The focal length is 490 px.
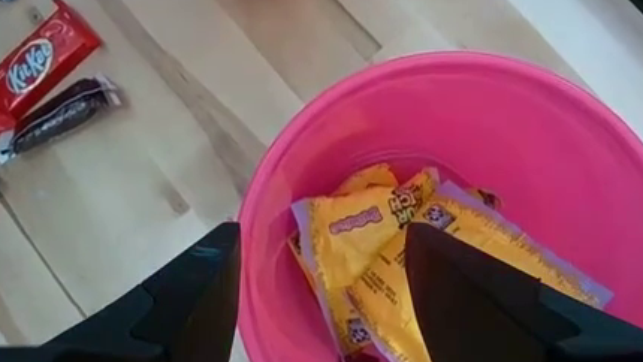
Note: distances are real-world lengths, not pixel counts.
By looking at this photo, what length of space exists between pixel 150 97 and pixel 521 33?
220 millimetres

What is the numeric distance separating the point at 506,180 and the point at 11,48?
0.29 m

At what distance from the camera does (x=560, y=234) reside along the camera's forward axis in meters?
0.21

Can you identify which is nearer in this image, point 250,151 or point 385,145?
point 385,145

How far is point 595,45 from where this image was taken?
0.938ft

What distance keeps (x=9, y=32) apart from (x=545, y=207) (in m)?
0.31

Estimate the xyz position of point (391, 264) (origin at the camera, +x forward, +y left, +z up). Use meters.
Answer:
(0.218, -0.030, -0.036)

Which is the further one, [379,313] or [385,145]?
[385,145]

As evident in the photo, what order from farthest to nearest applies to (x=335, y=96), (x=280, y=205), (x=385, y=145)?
(x=385, y=145), (x=280, y=205), (x=335, y=96)

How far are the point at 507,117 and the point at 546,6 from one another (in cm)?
13.9

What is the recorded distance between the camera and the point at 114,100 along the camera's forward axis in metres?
0.27

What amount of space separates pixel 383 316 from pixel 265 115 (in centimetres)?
13.3

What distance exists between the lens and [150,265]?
274 mm

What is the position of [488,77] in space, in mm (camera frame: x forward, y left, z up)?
(172, -58, 36)

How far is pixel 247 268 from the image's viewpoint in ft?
0.54

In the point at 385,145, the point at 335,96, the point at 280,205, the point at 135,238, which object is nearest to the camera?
the point at 335,96

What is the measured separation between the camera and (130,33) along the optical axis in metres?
0.29

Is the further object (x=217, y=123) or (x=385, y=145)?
(x=217, y=123)

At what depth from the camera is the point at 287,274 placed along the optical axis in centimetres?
22.7

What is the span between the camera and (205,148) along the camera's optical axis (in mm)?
280

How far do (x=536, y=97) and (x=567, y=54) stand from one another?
0.448ft

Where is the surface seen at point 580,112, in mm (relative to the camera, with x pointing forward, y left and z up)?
(170, -88, 23)

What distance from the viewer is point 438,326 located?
0.09 m
